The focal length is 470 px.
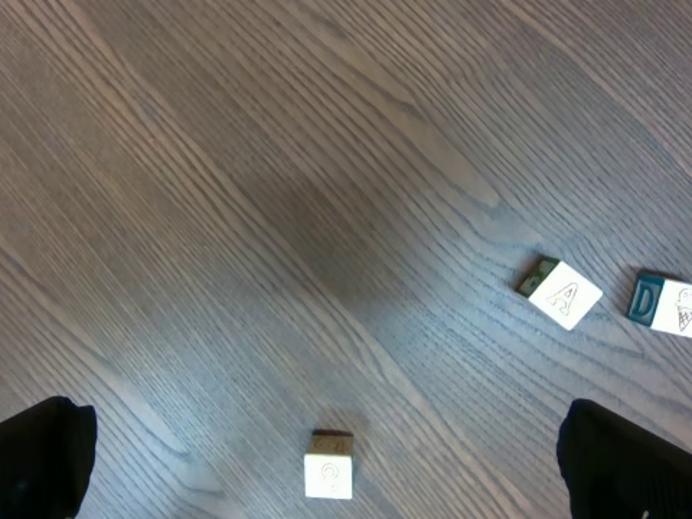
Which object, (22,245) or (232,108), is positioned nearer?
(232,108)

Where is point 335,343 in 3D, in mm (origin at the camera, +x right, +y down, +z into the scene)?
(-8, 58, 322)

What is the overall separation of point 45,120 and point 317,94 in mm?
202

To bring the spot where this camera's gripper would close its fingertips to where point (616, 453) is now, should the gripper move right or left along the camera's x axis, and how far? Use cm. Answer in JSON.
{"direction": "right", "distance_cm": 5.3}

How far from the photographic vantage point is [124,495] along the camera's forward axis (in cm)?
34.6

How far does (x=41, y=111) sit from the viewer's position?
1.061 ft

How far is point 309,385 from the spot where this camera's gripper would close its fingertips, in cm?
23.8

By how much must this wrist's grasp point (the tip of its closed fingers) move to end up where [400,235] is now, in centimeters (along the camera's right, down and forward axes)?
(4.3, -5.0, 21.8)

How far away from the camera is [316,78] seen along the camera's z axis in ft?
1.01

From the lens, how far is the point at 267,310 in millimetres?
323

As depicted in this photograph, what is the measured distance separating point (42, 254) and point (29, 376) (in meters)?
0.10

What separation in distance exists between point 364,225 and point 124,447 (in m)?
0.25

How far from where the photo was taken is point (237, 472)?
0.34m

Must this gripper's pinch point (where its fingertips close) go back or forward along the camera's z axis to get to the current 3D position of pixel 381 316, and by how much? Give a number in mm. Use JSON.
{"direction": "forward", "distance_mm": 223}

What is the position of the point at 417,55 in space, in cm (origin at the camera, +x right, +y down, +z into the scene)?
(4.5, -13.0, 30.2)

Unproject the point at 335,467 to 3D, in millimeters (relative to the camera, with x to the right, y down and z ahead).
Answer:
(-8, 134, 301)

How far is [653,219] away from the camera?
11.84 inches

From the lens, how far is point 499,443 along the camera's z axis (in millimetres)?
321

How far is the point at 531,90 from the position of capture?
0.981 feet

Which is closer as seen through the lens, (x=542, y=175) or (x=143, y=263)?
(x=542, y=175)

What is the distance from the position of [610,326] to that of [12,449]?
1.065ft

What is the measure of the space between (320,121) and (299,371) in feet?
0.56

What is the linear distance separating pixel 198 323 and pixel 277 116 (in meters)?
0.15

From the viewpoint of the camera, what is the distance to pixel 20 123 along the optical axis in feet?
1.07
